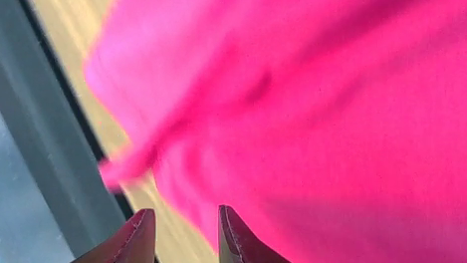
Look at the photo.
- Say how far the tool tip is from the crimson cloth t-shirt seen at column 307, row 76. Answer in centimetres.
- approximately 6.6 centimetres
